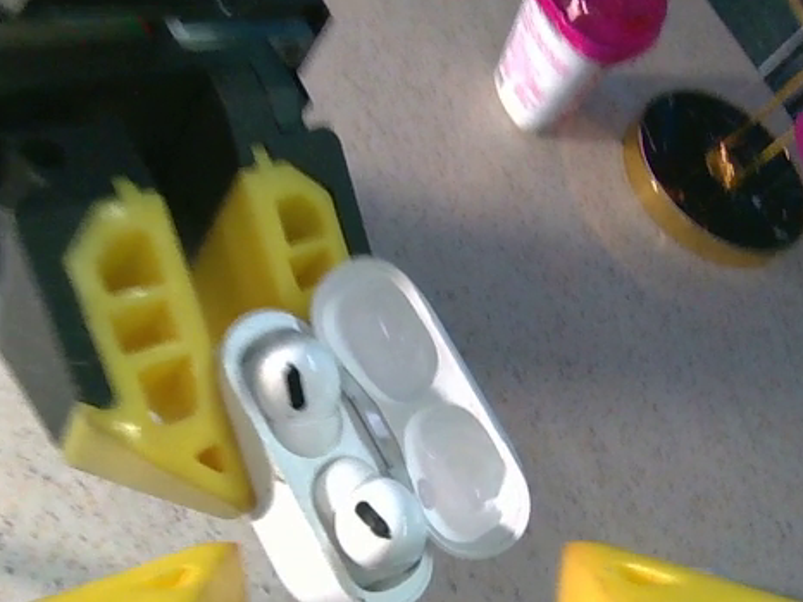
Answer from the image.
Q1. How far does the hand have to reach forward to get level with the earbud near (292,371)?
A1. 0.033 m

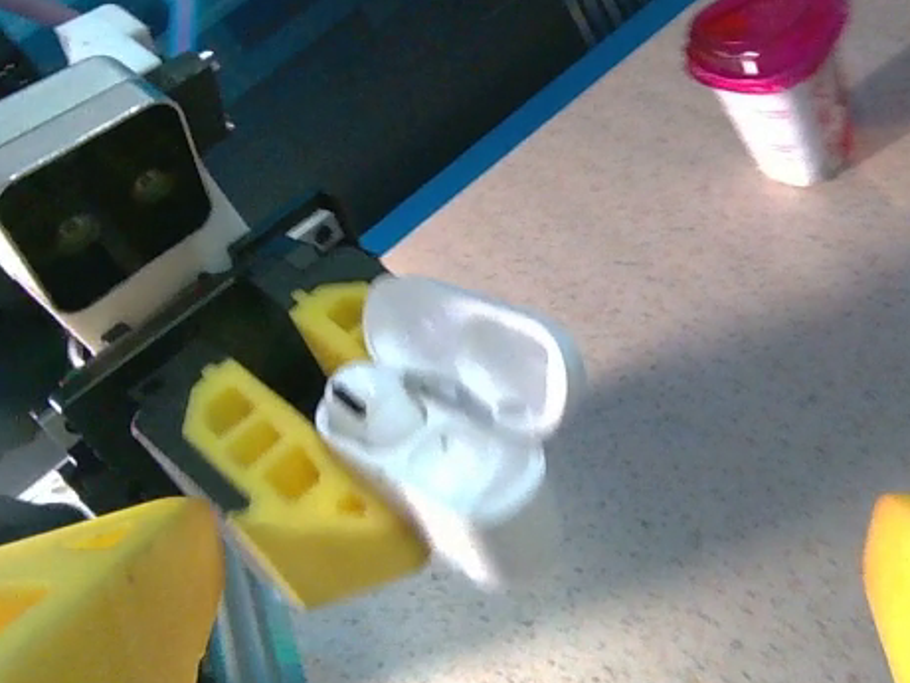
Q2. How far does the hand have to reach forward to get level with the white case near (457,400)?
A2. 0.057 m

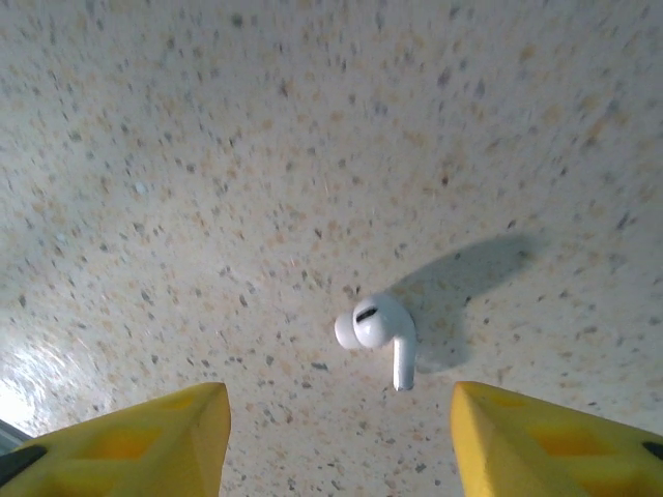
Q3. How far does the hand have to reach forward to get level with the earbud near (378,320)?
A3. 0.027 m

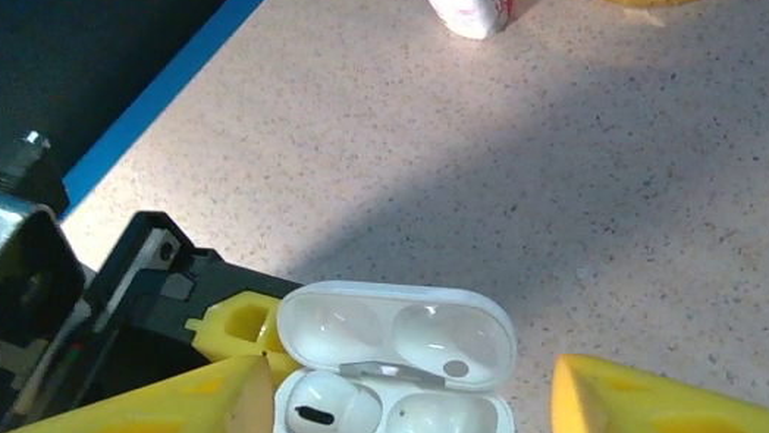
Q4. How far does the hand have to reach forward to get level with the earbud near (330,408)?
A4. 0.024 m

